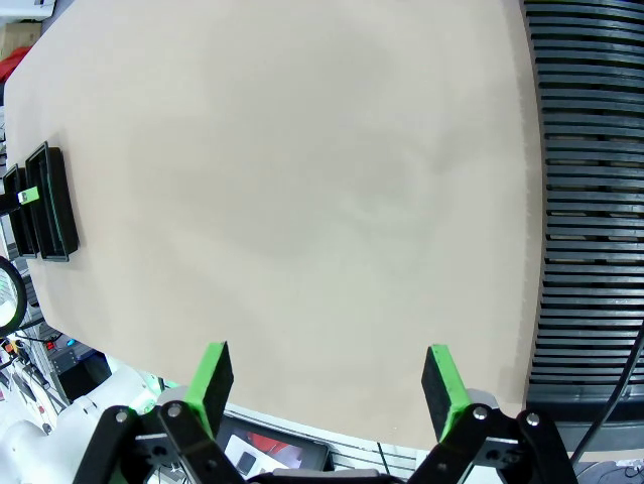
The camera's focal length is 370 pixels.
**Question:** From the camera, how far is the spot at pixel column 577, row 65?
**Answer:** 162 millimeters

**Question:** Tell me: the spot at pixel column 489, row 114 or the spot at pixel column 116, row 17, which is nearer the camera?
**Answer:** The spot at pixel column 489, row 114

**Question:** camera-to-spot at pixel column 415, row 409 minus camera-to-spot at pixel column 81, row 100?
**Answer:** -98 millimeters

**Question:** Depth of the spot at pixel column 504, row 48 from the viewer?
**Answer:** 196 millimeters

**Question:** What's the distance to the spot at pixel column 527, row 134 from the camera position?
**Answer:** 207 millimeters

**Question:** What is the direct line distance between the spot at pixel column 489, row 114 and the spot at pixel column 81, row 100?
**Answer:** 499 millimeters

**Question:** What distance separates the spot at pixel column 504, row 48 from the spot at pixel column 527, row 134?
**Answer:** 61 millimeters

